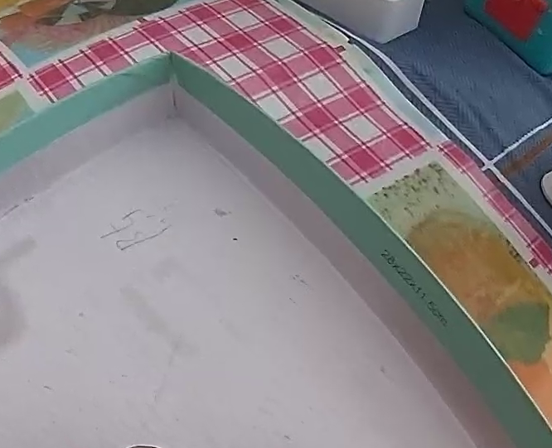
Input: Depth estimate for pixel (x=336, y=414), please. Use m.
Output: About 0.137 m.
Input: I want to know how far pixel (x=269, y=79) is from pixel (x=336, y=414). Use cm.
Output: About 14.0 cm.
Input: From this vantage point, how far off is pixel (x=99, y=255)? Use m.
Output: About 0.156 m.
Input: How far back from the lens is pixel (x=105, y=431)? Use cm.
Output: About 12.4 cm.
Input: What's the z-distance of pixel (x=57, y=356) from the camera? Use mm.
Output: About 135 mm.
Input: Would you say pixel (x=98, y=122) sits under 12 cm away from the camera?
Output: No.
